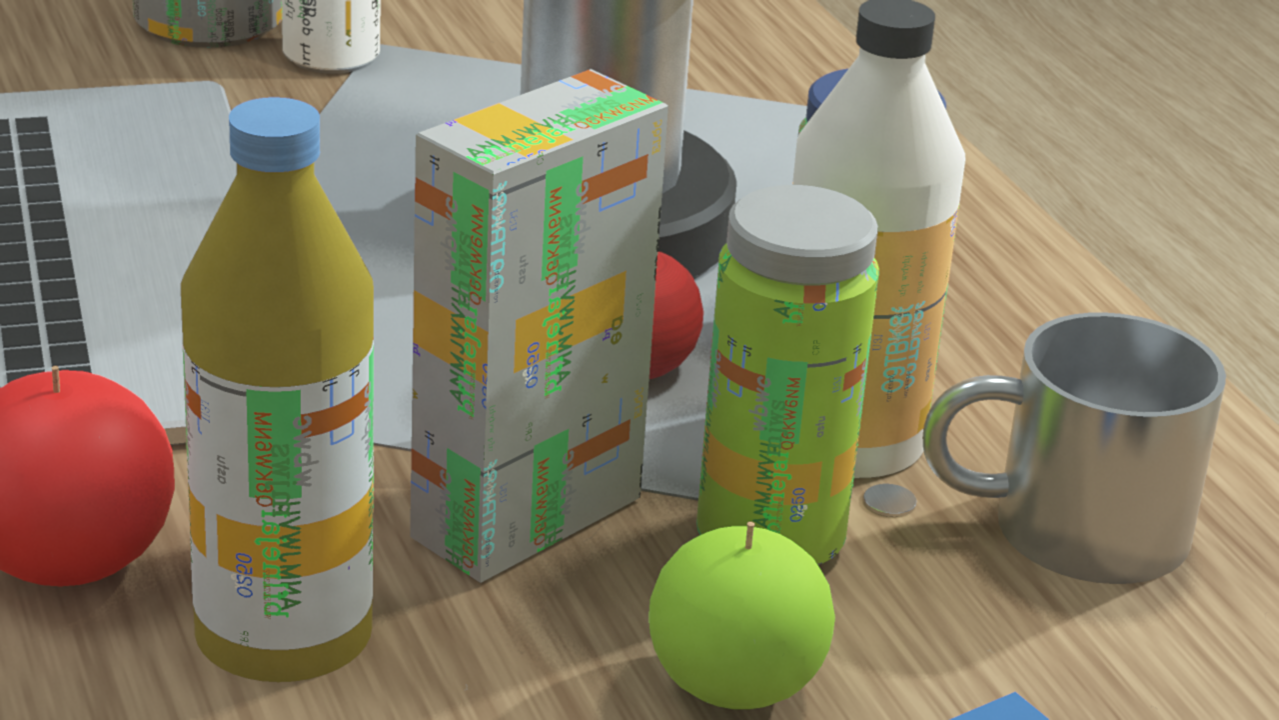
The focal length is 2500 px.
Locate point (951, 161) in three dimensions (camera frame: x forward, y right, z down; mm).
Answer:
(990, 124, -79)

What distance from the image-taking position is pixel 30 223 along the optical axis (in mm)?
1169

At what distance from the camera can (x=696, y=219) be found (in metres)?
1.168

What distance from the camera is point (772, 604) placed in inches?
34.61

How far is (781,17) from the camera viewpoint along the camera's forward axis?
4.814ft

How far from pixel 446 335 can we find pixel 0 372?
9.32 inches

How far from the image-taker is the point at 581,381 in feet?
3.158

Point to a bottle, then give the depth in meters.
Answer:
[279,412], 0.852 meters

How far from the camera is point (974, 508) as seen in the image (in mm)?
1036

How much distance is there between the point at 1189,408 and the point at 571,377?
0.782ft

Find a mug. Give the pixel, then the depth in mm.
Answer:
(1091,457), 968 mm

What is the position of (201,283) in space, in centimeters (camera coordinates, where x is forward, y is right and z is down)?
(84.4, -14.8, -2.6)

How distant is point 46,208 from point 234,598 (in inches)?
13.93

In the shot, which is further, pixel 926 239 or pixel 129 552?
pixel 926 239

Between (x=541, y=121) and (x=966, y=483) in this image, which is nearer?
(x=541, y=121)

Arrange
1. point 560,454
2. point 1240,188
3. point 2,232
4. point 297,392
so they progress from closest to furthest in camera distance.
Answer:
point 297,392
point 560,454
point 2,232
point 1240,188

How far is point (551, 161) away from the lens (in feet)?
2.942

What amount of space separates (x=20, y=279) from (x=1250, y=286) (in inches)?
74.86

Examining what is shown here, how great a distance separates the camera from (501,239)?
0.894 metres
